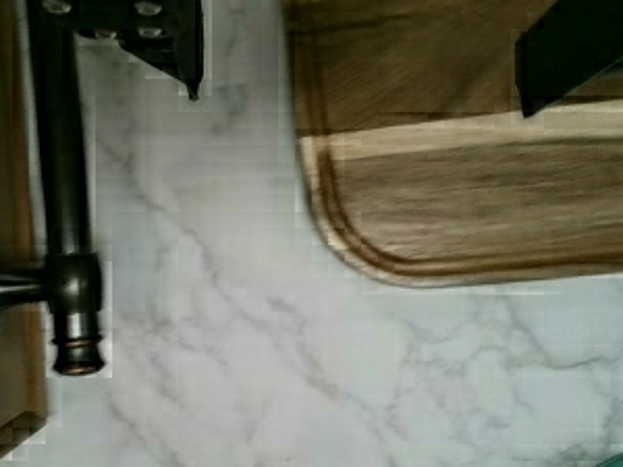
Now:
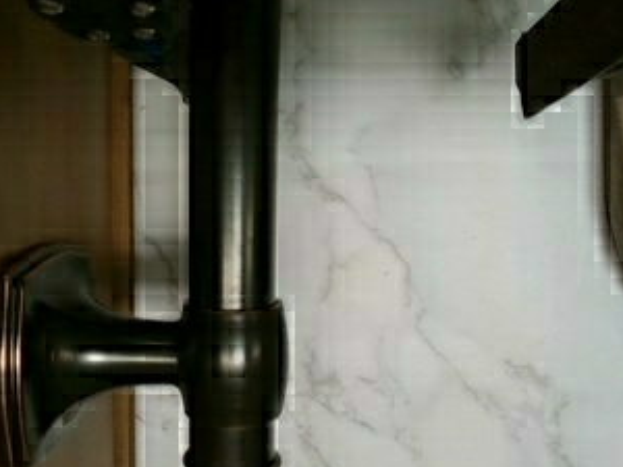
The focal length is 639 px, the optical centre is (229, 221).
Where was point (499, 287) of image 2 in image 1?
[258, 253]
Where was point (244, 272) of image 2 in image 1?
[73, 232]
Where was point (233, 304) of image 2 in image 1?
[69, 250]
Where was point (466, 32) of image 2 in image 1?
[222, 105]
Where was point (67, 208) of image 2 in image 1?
out of view
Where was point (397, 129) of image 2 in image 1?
[189, 164]
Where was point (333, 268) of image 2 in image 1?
[160, 252]
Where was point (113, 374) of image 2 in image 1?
[7, 295]
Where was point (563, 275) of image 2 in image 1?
[293, 242]
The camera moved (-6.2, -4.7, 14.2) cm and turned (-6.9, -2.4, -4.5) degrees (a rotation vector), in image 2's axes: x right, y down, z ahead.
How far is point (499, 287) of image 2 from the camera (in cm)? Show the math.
Match in image 1: (258, 253)
Lens distortion: small
Corrected for the turn = (258, 253) rotated by (6.9, 2.4, 4.5) degrees = (285, 179)
Disparity in x = 285 - 499 = -214 px
Pixels from centre = 285 - 229 = 56 px
Depth = (focal length * move right - pixels from centre * move ahead) / disparity = (639 * (-6.2) - 56 * 14.2) / (-214) = (-3961.8 - 795.2) / (-214) = -4757 / (-214) = 22.2 cm
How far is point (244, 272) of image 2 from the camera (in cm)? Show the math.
Match in image 1: (73, 232)
Lens distortion: small
Corrected for the turn = (73, 232) rotated by (6.9, 2.4, 4.5) degrees = (103, 144)
Disparity in x = 103 - 244 = -141 px
Pixels from centre = 103 - 229 = -126 px
Depth = (focal length * move right - pixels from centre * move ahead) / disparity = (639 * (-6.2) - (-126) * 14.2) / (-141) = (-3961.8 - (-1789.2)) / (-141) = -2172.6 / (-141) = 15.4 cm
